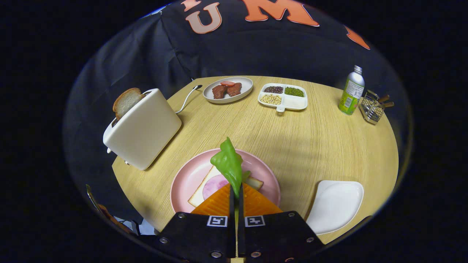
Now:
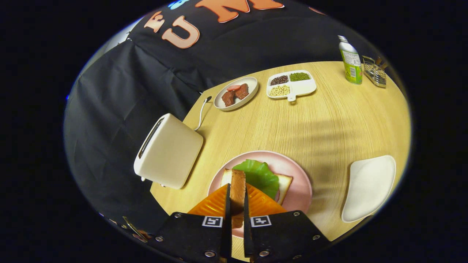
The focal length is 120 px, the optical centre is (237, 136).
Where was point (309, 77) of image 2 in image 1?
[303, 95]
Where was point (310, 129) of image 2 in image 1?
[289, 141]
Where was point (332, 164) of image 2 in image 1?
[302, 178]
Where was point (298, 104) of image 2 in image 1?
[285, 116]
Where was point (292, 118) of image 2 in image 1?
[275, 128]
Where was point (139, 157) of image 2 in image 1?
[111, 125]
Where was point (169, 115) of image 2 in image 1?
[156, 90]
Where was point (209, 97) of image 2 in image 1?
[199, 85]
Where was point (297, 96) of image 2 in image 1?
[285, 109]
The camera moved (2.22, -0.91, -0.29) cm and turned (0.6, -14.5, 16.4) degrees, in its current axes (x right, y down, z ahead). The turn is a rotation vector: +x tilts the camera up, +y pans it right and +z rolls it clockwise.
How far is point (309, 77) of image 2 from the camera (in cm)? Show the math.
Match in image 1: (303, 95)
Lens distortion: too large to triangulate
Depth ≈ 28.0 cm
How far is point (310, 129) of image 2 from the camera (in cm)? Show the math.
Match in image 1: (289, 141)
Lens distortion: too large to triangulate
Depth ≈ 22.0 cm
